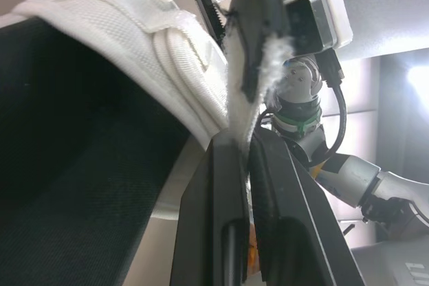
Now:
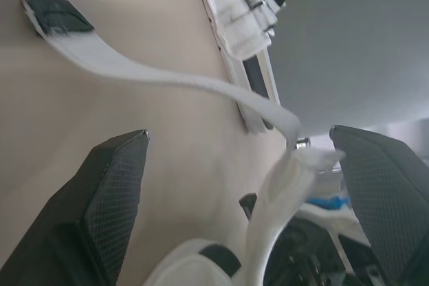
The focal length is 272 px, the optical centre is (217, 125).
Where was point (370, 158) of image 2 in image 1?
on the gripper
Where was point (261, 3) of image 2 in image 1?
out of view
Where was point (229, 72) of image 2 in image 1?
out of view
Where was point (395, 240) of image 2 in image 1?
on the gripper
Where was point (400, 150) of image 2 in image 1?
on the gripper
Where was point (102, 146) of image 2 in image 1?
on the gripper
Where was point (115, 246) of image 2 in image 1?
on the gripper
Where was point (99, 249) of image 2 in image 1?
on the gripper
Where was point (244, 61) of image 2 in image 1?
out of view
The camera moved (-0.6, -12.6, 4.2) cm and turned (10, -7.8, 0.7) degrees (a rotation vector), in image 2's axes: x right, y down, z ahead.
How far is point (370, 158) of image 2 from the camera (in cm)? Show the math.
Match in image 1: it moves with the camera, so can't triangulate
Estimated depth ≈ 7.6 cm
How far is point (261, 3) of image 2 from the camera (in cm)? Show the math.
Match in image 1: out of view, so can't triangulate
Estimated depth ≈ 29.5 cm
